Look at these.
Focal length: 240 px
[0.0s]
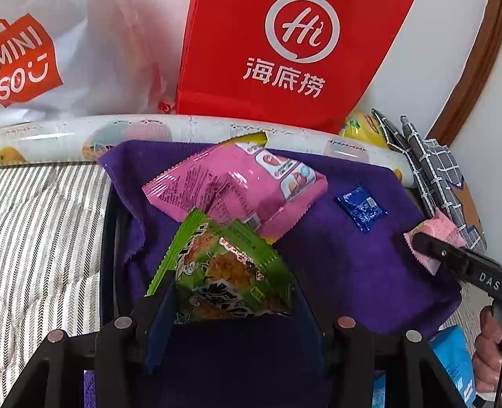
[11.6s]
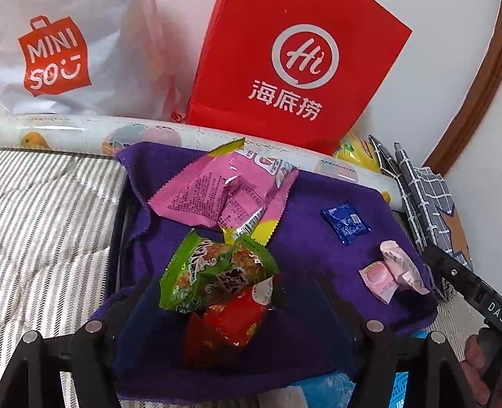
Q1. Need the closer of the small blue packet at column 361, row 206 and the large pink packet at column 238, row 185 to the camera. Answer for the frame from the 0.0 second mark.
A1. The closer one is the large pink packet.

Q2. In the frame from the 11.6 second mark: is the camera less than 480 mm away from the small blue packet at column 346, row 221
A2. yep

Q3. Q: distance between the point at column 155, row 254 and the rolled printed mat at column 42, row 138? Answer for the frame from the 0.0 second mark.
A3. roughly 155 mm

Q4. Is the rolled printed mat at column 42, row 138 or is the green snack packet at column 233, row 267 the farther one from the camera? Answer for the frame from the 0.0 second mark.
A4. It would be the rolled printed mat.

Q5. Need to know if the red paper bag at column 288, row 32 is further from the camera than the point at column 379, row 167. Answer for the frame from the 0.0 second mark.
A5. nope

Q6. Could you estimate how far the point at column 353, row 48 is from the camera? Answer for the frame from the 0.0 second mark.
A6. It's 217 mm away.

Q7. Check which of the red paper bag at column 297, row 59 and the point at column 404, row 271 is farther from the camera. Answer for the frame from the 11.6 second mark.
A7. The red paper bag at column 297, row 59.

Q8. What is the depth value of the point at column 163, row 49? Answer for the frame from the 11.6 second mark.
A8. Depth: 235 mm.

